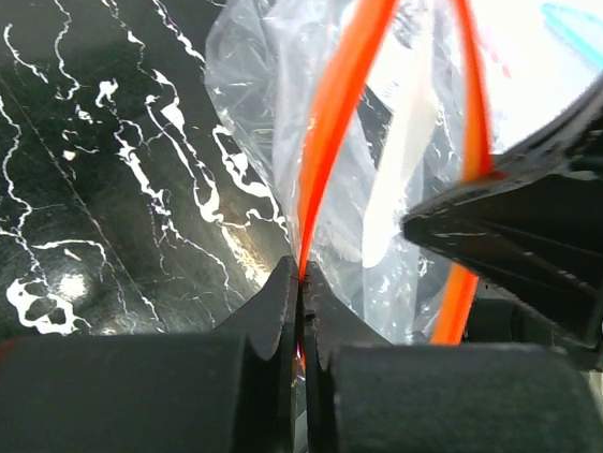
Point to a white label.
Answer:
(397, 150)

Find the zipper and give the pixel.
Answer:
(338, 118)

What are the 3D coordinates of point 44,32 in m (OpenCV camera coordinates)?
(-0.169, -0.128, 0.272)

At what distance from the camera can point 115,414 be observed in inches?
1.21

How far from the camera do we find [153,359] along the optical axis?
3.3 centimetres

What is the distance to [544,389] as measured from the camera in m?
0.03

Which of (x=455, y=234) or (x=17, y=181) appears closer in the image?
(x=455, y=234)

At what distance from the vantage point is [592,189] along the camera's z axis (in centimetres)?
11.6

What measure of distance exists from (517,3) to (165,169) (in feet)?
1.59

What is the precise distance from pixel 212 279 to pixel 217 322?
3.2cm

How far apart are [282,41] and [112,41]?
150 mm

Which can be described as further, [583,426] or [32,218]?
[32,218]

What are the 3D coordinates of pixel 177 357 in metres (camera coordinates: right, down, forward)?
(-0.010, 0.010, 0.033)

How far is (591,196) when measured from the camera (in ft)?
0.39

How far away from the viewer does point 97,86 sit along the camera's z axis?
286 mm

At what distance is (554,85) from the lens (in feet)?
1.70

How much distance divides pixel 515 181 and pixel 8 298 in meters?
0.27

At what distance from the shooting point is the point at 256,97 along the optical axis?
36.0cm

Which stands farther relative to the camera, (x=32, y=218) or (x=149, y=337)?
(x=32, y=218)
